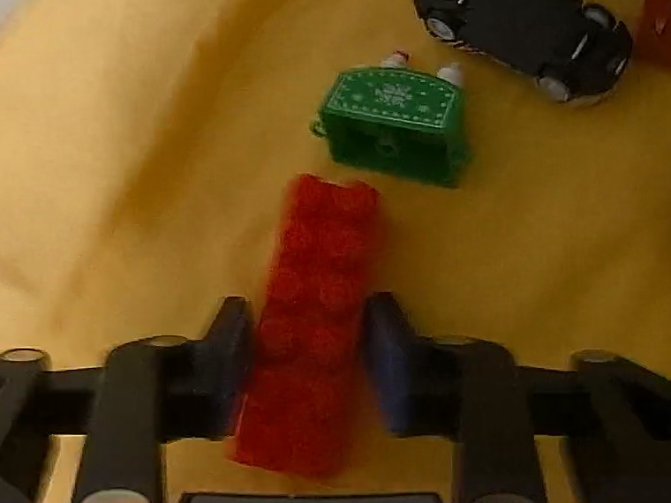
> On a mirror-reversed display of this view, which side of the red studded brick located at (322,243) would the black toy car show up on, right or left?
Left
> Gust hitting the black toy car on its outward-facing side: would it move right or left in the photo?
Left
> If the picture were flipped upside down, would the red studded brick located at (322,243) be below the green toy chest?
No
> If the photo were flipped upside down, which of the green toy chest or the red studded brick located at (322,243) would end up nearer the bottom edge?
The green toy chest
